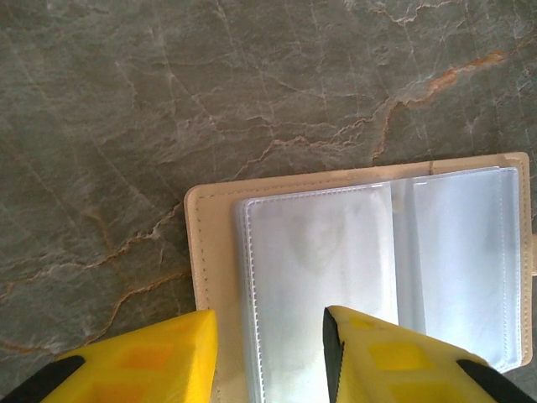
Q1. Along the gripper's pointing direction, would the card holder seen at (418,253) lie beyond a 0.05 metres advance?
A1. nope

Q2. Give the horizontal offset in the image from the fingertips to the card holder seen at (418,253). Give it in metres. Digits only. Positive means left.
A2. -0.058

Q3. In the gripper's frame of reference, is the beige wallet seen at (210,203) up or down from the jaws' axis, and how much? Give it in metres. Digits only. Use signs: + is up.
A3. 0.030

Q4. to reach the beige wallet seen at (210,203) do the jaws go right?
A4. nope

